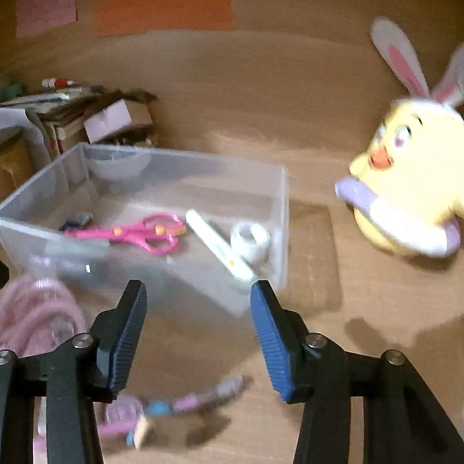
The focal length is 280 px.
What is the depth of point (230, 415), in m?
0.155
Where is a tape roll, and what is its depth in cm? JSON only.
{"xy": [250, 240], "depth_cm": 26.5}
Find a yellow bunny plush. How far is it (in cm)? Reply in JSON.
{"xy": [407, 190], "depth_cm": 20.5}
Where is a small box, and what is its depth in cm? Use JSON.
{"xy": [123, 115], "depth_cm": 32.9}
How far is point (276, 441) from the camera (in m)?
0.136
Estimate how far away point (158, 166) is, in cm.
31.2
